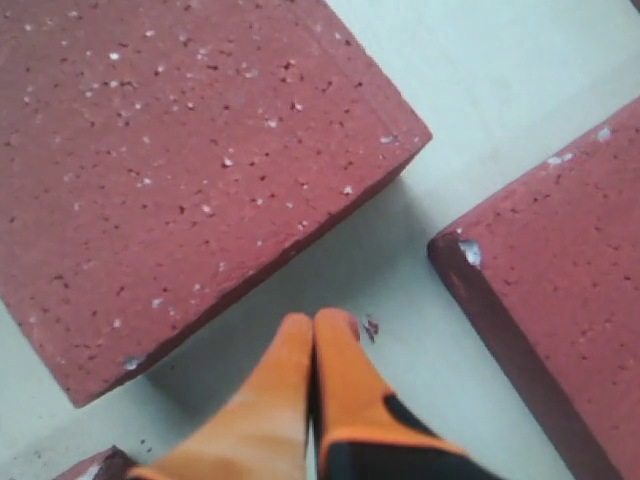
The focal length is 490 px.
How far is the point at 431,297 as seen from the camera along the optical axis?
0.18 meters

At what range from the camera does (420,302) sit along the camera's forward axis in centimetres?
18.0

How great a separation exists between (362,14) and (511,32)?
58 millimetres

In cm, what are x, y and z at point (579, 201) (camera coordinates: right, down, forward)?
(7.2, -0.5, 13.8)

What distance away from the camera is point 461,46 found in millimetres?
193

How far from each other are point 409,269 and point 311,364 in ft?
0.30

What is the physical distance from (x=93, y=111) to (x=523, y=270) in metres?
0.12

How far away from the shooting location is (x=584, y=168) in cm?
13.9

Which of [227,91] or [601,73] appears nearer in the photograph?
[227,91]

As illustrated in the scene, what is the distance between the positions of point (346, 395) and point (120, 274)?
7.7 cm

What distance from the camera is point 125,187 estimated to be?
0.440 feet

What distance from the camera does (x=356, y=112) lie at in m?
0.14

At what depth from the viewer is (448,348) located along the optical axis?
0.583 ft

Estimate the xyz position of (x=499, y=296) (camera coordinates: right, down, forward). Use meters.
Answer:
(0.049, 0.021, 0.134)

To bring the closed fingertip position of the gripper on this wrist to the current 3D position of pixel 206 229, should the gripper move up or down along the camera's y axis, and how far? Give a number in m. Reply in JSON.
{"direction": "up", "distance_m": 0.029}

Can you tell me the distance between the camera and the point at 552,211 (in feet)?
0.45

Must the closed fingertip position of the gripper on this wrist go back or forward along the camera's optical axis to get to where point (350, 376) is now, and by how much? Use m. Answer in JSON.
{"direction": "back", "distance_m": 0.033}

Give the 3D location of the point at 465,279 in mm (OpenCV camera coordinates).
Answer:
(45, 19, 151)

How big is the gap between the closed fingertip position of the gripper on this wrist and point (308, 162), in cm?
5.0

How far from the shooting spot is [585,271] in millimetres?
135

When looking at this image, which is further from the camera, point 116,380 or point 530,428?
point 530,428

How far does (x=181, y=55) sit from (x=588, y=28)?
6.18 inches

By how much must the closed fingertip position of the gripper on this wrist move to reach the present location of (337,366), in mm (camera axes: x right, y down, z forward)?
(4, -5, -30)

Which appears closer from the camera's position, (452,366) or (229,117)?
(229,117)

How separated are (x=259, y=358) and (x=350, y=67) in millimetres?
104
